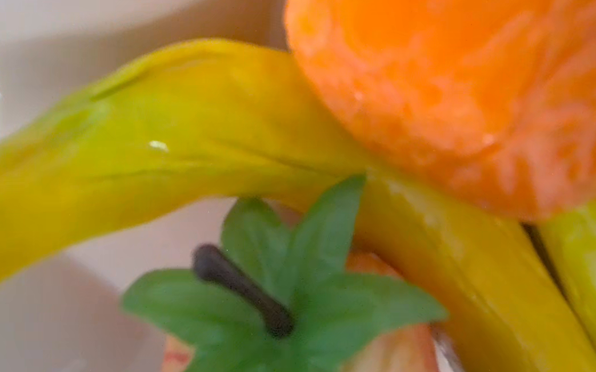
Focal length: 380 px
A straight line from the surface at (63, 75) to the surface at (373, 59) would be 5.5cm long.
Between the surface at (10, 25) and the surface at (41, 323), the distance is 5.6cm.
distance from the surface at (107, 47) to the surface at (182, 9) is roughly 1.5cm
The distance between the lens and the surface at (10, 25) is 6.5cm.
